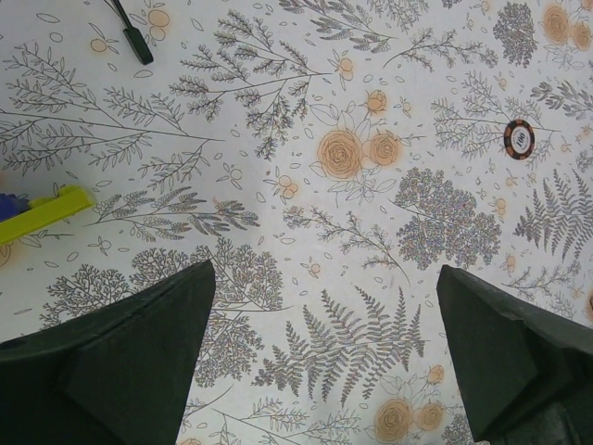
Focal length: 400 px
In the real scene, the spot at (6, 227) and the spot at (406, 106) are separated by 291 mm, point to point.
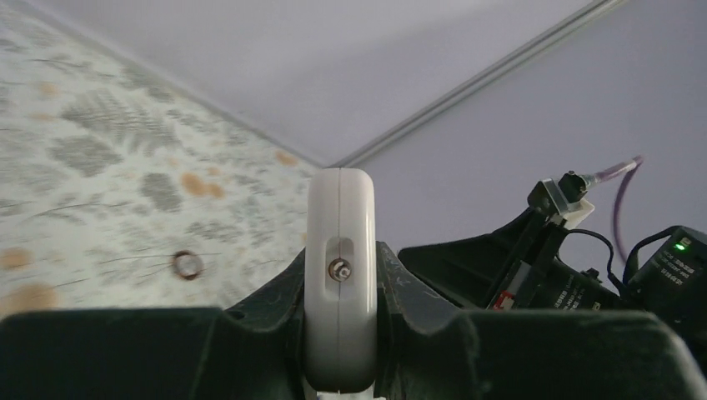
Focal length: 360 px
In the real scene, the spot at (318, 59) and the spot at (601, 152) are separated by 606 mm, point to point.
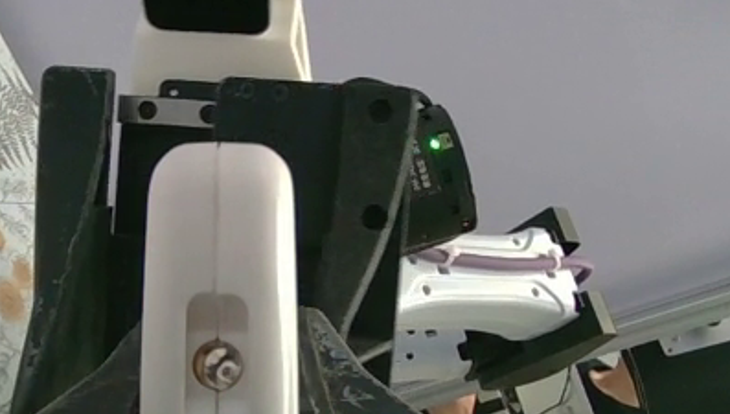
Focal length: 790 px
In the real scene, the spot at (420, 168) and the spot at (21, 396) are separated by 191 mm, point to point.
